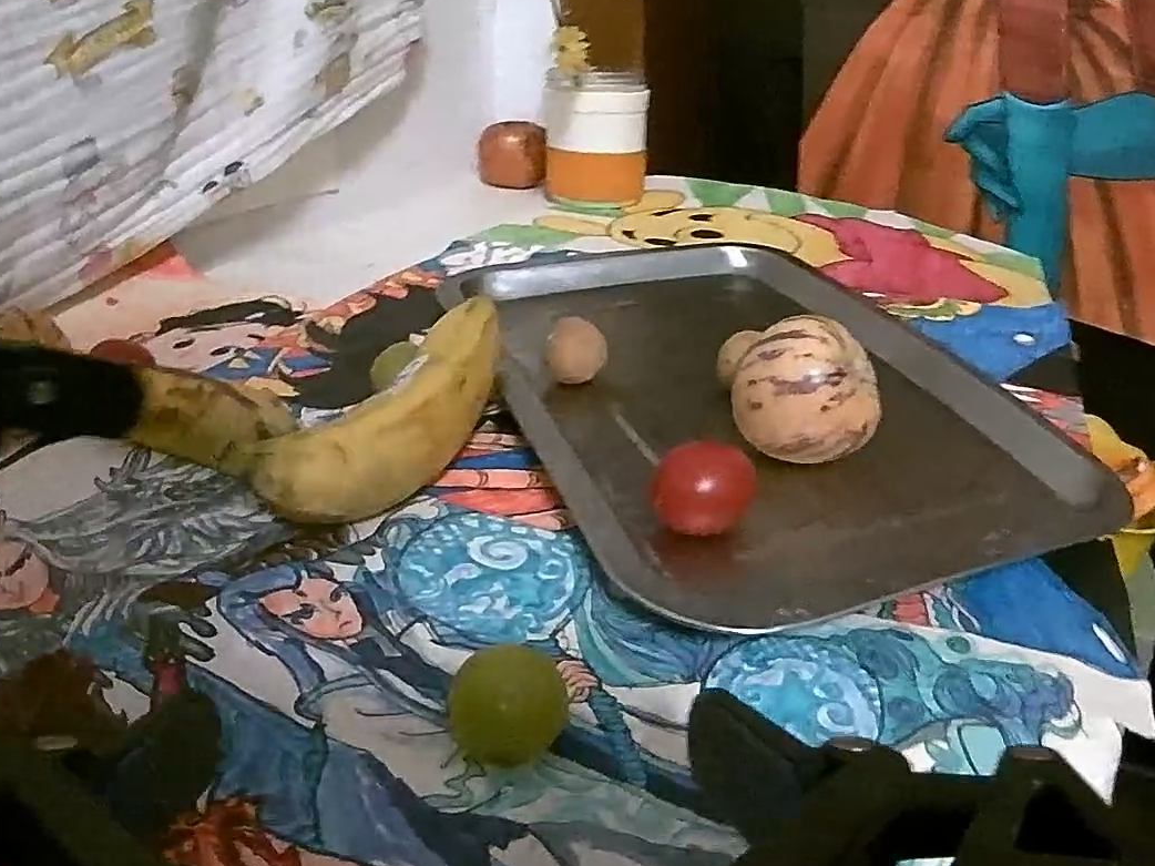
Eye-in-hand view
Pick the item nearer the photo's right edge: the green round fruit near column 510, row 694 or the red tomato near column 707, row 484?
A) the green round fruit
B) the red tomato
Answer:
B
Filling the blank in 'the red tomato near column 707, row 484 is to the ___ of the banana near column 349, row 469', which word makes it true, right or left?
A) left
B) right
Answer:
B
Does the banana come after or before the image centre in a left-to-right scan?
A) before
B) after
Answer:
A
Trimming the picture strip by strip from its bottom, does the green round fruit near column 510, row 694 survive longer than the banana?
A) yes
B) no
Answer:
B
